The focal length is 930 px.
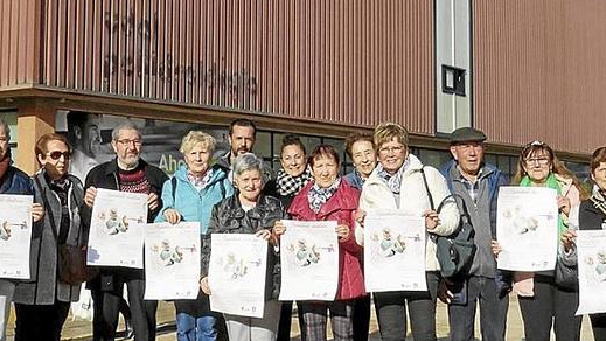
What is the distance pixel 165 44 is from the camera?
662 inches

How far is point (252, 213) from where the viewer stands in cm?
663

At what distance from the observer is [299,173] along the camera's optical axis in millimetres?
7085

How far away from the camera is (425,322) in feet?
20.5

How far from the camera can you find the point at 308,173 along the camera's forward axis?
7.29 meters

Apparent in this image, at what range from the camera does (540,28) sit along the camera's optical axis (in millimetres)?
28582

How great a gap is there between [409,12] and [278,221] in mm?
17358

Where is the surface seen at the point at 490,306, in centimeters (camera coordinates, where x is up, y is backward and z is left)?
(-97, -658, -134)

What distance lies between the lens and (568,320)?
6421 mm

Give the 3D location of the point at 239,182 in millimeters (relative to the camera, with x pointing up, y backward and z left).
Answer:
(-88, -6633, 450)

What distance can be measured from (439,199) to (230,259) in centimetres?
153

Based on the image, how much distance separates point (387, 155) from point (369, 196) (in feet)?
1.00

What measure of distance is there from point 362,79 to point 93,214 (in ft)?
50.5

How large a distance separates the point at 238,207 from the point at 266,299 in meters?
0.69

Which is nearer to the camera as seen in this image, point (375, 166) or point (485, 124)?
point (375, 166)

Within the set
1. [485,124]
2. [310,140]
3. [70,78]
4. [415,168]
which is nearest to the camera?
[415,168]

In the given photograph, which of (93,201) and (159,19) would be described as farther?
(159,19)

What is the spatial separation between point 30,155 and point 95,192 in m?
9.48

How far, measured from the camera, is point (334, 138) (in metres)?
21.9

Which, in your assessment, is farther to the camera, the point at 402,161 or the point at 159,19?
the point at 159,19

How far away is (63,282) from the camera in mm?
6707

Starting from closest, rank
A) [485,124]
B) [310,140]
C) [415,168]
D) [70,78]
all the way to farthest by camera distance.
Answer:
1. [415,168]
2. [70,78]
3. [310,140]
4. [485,124]

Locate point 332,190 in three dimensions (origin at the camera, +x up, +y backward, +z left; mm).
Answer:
(-145, -6554, -207)
